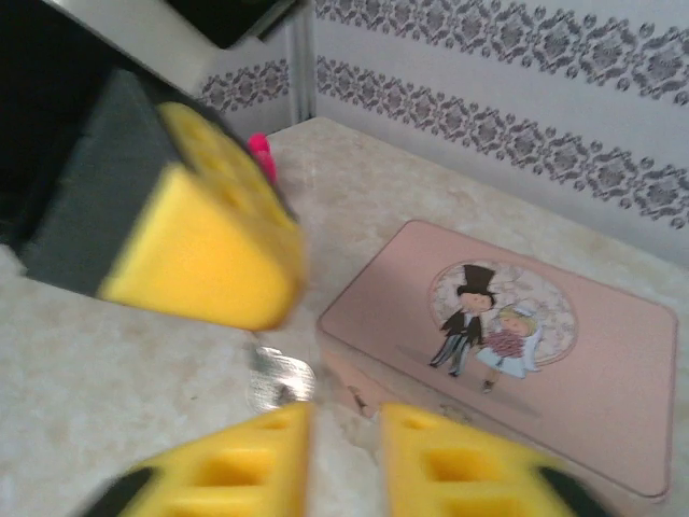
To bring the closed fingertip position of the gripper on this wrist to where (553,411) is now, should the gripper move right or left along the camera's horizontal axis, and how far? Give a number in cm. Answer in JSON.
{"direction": "right", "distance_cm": 13.5}

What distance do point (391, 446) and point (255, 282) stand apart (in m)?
0.046

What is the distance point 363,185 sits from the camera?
25.49 inches

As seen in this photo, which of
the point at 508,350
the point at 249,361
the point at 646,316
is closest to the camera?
the point at 508,350

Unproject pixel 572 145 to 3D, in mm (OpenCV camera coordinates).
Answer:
(300, -154, 554)

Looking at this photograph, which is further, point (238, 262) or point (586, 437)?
point (586, 437)

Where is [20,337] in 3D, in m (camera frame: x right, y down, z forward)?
(-0.326, 0.075, 0.421)

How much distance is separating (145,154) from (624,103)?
22.41 inches

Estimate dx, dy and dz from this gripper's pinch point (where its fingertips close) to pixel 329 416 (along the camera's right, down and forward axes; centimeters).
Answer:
(-1.3, 9.6, 26.8)

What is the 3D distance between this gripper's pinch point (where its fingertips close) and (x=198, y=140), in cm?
8.2

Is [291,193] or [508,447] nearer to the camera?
[508,447]

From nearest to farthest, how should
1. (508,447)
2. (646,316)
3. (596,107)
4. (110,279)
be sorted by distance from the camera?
(508,447) → (110,279) → (646,316) → (596,107)

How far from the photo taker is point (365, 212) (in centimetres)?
59.2

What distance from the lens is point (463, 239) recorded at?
0.407 m

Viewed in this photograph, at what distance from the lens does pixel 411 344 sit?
0.314 metres

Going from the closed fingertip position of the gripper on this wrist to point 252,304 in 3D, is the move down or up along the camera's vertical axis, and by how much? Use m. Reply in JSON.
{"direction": "up", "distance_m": 0.026}

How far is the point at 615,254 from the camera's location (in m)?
0.525

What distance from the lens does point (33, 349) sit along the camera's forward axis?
0.410 metres

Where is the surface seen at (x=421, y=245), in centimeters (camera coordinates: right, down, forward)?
(7.3, -1.7, 40.2)

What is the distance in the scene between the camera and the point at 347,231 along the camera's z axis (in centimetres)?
55.9

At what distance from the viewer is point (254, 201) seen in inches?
4.54

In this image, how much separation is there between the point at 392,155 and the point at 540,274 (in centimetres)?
40.9

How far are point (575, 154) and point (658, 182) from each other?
100 mm

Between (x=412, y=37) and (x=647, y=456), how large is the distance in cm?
61.4

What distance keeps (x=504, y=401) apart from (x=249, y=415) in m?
0.209

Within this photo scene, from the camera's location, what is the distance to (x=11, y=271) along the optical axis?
0.493 m

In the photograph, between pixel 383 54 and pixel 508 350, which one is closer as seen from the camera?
pixel 508 350
